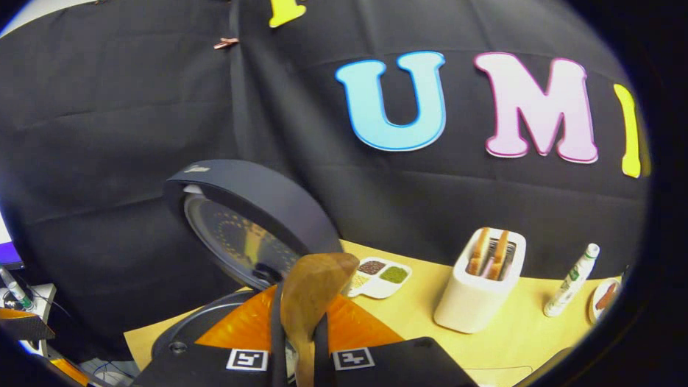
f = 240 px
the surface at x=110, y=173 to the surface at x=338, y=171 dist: 36 in.
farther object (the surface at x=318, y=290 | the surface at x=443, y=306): The surface at x=443, y=306.
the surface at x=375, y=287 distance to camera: 21 in.
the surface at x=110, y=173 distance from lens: 23 in.
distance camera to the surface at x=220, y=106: 33 in.
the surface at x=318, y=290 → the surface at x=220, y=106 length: 40 in.
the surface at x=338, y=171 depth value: 32 in.
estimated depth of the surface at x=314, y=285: 4 in.
